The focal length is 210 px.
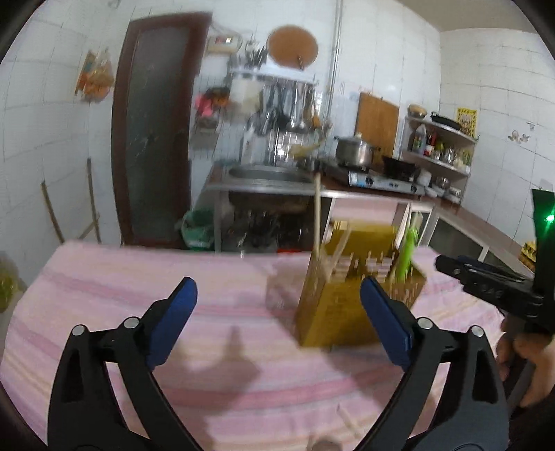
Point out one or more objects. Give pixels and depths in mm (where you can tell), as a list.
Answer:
- chopstick (316, 215)
- green fork (407, 253): 264 mm
- holder (347, 305): 223 mm

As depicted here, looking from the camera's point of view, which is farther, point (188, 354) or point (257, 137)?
point (257, 137)

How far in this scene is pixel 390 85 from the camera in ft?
4.563

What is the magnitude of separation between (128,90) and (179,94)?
1.370ft

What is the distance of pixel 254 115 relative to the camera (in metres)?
1.279

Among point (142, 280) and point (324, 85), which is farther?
point (324, 85)

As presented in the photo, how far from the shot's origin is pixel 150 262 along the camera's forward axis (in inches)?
14.21

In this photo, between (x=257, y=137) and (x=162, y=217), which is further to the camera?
(x=162, y=217)

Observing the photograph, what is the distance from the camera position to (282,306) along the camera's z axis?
12.83 inches

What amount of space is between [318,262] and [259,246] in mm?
1183

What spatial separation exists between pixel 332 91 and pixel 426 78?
3.941 feet

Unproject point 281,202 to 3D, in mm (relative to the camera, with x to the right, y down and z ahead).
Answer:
(21, -95, 1095)

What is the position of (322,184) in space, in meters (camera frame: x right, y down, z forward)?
(0.242, -0.202, 1.135)

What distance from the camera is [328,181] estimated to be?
1205 millimetres

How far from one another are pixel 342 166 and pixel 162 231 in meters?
1.421

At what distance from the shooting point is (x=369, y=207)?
1201 millimetres

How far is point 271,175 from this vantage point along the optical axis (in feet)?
3.908

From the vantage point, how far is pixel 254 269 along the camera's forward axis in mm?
402
